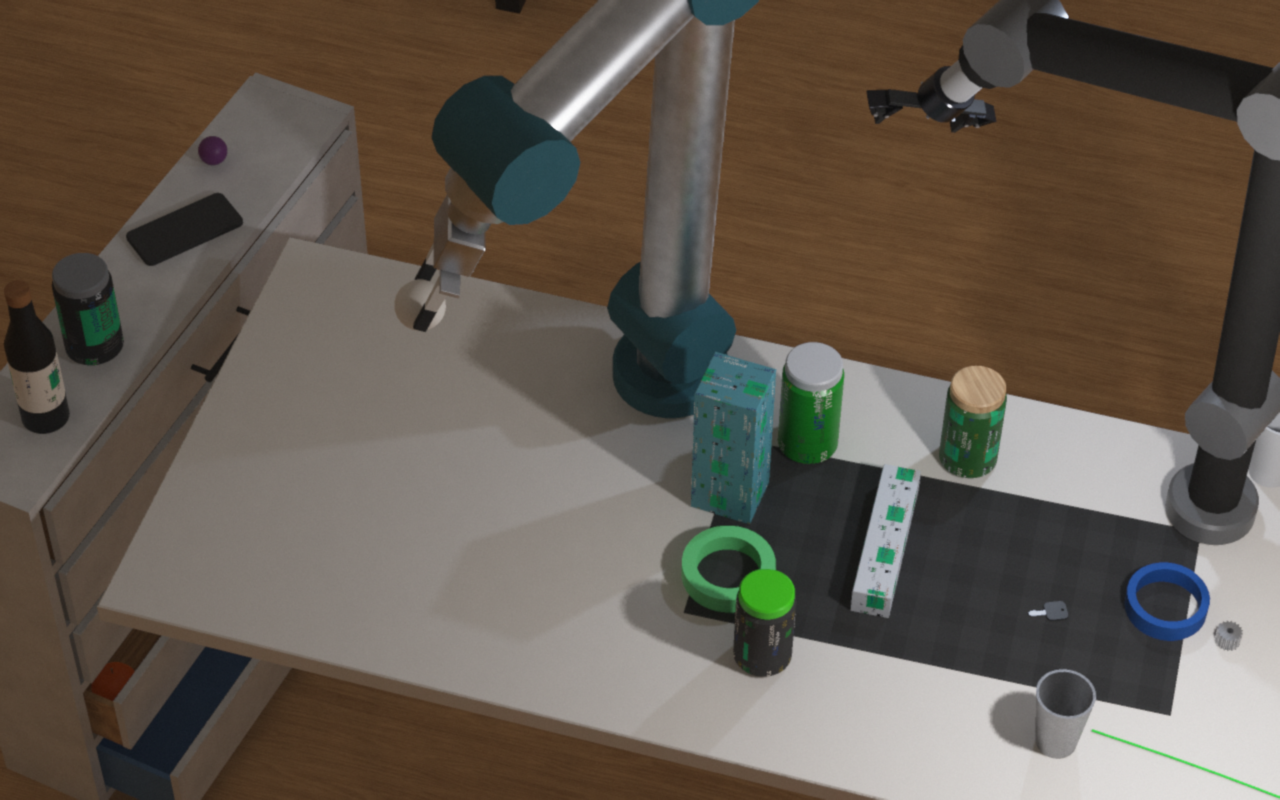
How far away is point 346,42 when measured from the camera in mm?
5009

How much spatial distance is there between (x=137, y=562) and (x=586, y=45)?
0.86m

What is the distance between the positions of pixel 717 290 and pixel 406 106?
0.68 metres

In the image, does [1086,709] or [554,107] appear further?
[1086,709]

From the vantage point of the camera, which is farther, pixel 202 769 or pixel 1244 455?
pixel 202 769

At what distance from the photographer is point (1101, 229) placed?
15.490 feet

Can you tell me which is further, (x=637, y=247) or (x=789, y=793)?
(x=637, y=247)

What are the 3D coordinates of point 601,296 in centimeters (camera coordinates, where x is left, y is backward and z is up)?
(6.2, -461.3, 16.7)

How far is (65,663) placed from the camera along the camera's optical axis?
145.83 inches

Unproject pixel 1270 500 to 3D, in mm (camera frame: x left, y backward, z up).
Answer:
(-755, -3416, -120)

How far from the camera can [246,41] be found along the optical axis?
5008 millimetres

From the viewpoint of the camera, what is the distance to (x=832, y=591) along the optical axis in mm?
3321

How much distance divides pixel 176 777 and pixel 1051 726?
1311mm

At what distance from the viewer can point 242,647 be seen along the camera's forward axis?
3.28m

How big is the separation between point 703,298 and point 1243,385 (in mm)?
644

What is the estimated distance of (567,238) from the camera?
4698mm

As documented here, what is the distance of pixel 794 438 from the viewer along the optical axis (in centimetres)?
341.3
